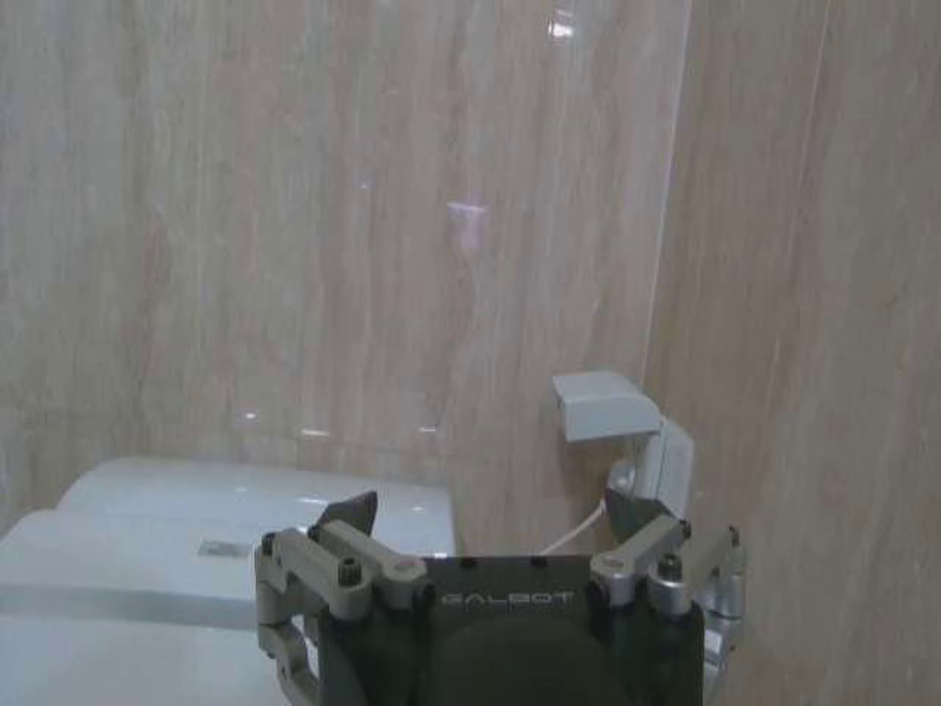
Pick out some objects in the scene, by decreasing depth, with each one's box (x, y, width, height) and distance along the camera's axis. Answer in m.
1. white wall-mounted holder: [553, 371, 141, 147], 0.557 m
2. white toilet: [0, 459, 456, 246], 0.387 m

